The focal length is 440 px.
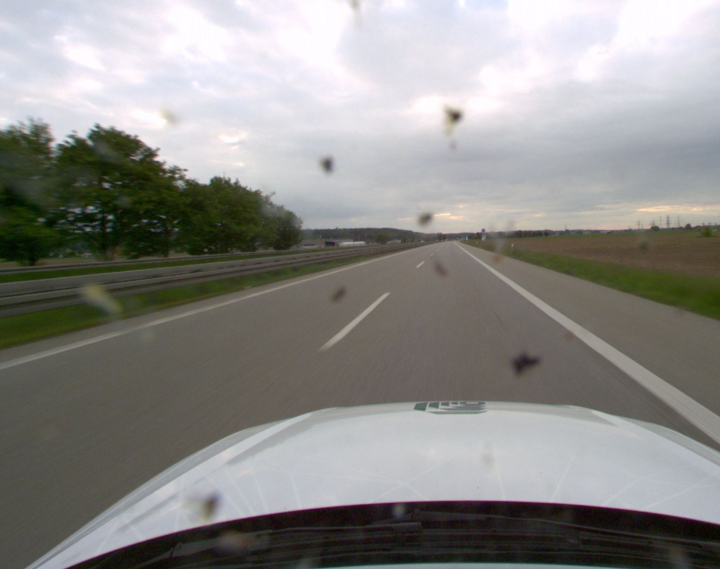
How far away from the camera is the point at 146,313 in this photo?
1076 centimetres

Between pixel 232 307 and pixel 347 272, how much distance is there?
11521 mm

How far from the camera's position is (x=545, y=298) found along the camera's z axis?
1056cm

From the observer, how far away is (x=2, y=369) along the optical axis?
6664mm

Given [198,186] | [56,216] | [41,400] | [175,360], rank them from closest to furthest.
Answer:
1. [41,400]
2. [175,360]
3. [56,216]
4. [198,186]

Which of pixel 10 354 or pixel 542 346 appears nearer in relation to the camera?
pixel 542 346

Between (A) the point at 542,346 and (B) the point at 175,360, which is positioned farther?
(B) the point at 175,360

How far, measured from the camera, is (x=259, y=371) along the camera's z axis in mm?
5711

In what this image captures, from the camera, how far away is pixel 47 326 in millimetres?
9155

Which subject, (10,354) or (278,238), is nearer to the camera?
(10,354)

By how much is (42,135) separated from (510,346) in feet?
139

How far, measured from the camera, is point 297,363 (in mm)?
5981

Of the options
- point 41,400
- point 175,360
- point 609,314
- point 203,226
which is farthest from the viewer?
point 203,226

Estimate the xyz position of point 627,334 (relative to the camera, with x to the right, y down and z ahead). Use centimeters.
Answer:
(421, 81, 632)

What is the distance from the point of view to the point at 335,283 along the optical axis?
17.1m

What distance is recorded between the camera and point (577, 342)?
19.9 ft

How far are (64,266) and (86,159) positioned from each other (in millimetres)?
12898

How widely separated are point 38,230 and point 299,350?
31345 millimetres

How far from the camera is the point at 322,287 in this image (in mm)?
15751

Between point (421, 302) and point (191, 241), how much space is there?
42806 millimetres

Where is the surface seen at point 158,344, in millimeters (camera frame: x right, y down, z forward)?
(-3004, 872, 7665)

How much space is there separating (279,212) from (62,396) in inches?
2957

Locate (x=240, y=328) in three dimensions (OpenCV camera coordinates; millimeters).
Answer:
(-2047, 749, 8662)
